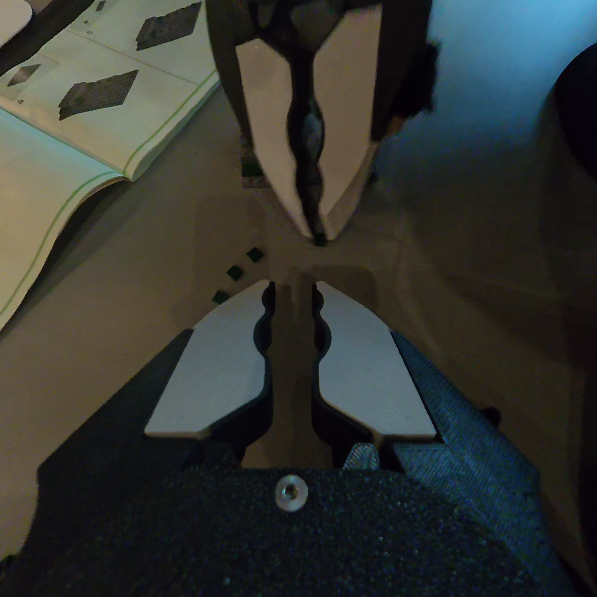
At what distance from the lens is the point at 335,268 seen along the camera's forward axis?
18.2 centimetres

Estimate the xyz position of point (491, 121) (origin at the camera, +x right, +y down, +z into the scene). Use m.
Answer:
(0.141, -0.130, 0.206)

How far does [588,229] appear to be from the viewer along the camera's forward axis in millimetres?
177

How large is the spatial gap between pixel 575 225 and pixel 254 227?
0.683 feet

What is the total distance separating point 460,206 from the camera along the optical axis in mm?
188

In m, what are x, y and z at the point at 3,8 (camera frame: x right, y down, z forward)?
(-0.301, -0.296, 0.283)

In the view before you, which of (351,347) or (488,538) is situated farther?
(351,347)

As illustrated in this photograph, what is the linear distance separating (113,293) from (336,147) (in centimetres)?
16.9

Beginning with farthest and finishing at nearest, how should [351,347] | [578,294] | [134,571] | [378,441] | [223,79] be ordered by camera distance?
[578,294] → [223,79] → [351,347] → [378,441] → [134,571]

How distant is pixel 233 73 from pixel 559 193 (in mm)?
213

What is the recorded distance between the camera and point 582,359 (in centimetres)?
15.5

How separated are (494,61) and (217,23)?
224mm

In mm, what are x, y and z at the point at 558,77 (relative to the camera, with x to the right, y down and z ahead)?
(193, -164, 210)

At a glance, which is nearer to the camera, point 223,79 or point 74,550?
point 74,550

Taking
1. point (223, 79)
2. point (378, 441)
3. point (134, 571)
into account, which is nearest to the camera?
point (134, 571)

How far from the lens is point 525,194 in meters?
0.187

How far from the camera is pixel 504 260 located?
0.575 ft

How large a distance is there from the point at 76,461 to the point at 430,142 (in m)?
0.253

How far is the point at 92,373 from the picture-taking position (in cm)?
17.2

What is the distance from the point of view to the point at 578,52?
218mm

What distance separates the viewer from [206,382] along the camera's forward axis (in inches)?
2.91

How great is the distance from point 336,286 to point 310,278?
1.8 centimetres

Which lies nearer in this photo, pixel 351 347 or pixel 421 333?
pixel 351 347
